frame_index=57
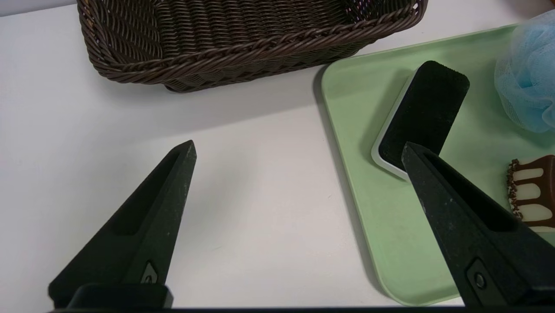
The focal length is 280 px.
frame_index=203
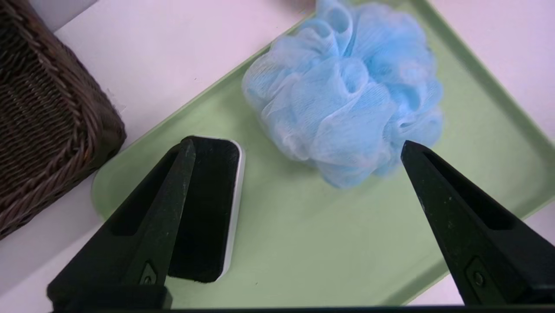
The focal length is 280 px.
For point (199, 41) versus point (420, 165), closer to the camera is point (420, 165).
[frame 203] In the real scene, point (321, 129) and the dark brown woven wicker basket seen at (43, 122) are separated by 29.6 centimetres, point to point.
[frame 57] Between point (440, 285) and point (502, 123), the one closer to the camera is point (440, 285).
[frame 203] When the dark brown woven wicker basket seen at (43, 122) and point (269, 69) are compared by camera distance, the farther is the dark brown woven wicker basket seen at (43, 122).
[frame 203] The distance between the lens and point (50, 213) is 29.2 centimetres.
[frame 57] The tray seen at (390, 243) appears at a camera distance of 28.2 centimetres.
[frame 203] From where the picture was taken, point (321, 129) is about 17.1 centimetres away.
